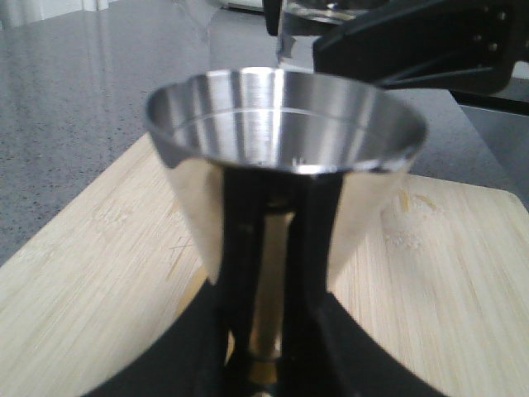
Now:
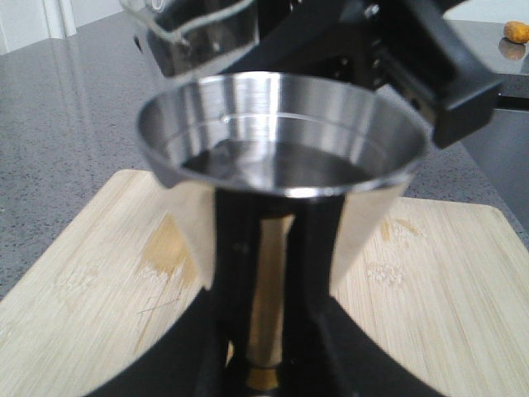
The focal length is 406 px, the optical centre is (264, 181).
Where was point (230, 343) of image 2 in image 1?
on the gripper
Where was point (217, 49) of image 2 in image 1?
moved
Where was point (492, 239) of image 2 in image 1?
[507, 219]
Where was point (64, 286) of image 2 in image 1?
[101, 220]
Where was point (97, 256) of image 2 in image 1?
[132, 199]
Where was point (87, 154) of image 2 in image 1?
[118, 115]
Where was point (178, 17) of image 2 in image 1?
moved
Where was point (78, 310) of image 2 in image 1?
[114, 241]
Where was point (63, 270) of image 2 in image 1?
[100, 207]
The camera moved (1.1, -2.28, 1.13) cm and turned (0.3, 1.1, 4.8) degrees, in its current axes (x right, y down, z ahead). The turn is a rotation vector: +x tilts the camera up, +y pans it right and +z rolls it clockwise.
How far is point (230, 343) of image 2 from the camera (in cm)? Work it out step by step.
Same point in image 1: it moves with the camera, so can't triangulate
Estimated depth ≈ 8.2 cm
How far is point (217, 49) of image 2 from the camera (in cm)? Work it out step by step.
Same point in image 1: it moved, so can't triangulate
Estimated depth ≈ 13.6 cm
